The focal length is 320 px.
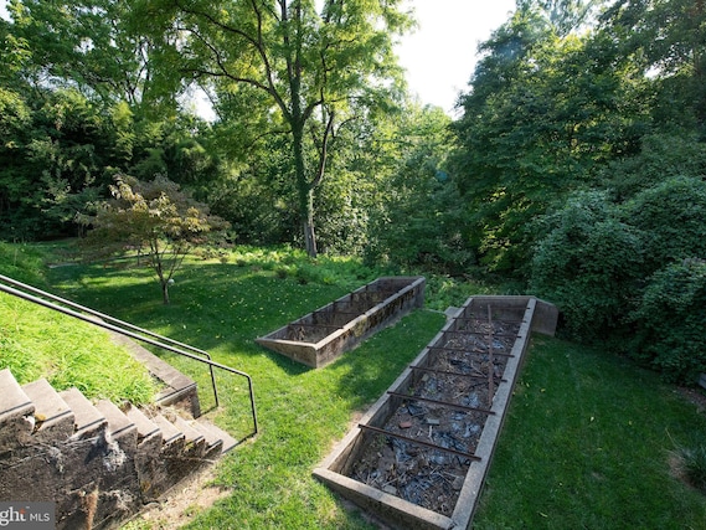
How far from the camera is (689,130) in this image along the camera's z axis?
8264mm

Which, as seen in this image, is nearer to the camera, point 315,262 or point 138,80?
point 315,262

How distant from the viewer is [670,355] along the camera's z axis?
187 inches

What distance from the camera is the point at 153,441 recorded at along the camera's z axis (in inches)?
109

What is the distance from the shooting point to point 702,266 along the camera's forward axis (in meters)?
4.50

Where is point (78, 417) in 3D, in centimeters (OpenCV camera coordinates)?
(-202, 113, 247)

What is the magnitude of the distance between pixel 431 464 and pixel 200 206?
6.35 m

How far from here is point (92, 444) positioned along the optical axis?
2408 mm

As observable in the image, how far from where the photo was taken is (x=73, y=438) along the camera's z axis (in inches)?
91.3

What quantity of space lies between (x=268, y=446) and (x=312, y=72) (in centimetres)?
1184

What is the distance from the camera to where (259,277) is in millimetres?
9738

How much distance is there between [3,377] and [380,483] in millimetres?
3361

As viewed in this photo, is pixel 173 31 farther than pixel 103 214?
Yes

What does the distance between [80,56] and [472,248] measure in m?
21.5

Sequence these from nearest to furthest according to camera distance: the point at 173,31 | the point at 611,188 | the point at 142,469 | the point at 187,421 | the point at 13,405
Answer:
the point at 13,405 < the point at 142,469 < the point at 187,421 < the point at 611,188 < the point at 173,31

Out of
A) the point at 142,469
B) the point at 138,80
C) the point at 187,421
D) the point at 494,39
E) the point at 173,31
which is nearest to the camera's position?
the point at 142,469

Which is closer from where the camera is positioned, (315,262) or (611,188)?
(611,188)

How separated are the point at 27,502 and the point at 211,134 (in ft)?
51.0

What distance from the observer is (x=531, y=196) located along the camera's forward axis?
9.35 meters

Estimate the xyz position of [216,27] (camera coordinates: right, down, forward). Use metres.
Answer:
(-4.32, -7.57, 10.49)

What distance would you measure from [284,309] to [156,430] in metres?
4.79

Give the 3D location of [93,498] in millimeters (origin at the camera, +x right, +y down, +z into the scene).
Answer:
(-1888, 1706, 2442)

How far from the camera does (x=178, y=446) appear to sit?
2957mm
